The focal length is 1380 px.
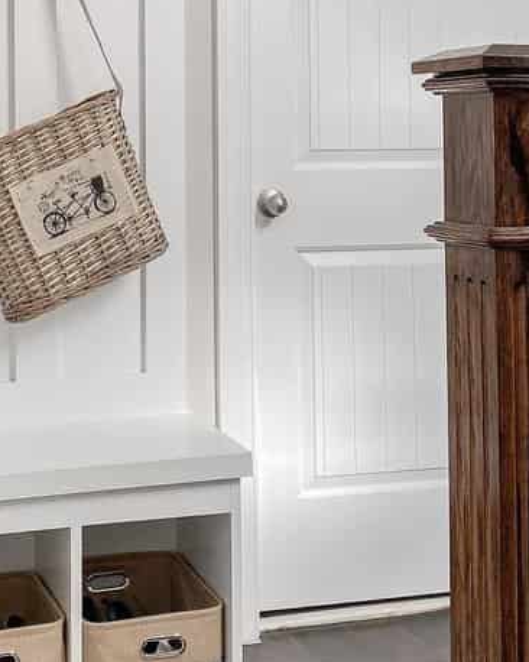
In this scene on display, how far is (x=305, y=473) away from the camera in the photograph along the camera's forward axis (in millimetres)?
3158

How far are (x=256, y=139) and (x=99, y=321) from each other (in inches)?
21.1

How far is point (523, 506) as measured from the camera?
1.33m

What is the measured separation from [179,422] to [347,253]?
22.7 inches

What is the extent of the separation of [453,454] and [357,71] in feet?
5.93

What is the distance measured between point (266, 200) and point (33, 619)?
1.00 m

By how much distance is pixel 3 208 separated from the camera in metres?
2.61

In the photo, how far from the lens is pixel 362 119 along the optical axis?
3.11 meters

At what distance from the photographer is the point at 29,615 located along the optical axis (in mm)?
2819

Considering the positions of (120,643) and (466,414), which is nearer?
(466,414)

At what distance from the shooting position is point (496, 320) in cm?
131

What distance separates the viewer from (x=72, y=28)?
9.19ft

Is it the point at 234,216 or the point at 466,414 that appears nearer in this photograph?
the point at 466,414

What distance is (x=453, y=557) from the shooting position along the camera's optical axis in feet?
4.77

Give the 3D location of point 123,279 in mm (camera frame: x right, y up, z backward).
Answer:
(-297, 108, -2903)

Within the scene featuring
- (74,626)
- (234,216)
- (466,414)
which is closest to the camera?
(466,414)

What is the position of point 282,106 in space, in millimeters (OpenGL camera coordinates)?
(41, 501, -3046)

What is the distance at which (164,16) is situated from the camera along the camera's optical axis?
9.39ft

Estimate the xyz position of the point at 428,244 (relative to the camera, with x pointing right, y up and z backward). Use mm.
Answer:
(383, 203, -3249)

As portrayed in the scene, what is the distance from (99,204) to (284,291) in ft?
1.85

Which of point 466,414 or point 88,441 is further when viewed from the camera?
point 88,441

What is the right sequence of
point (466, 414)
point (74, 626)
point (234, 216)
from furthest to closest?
1. point (234, 216)
2. point (74, 626)
3. point (466, 414)

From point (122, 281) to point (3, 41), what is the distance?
0.56 m
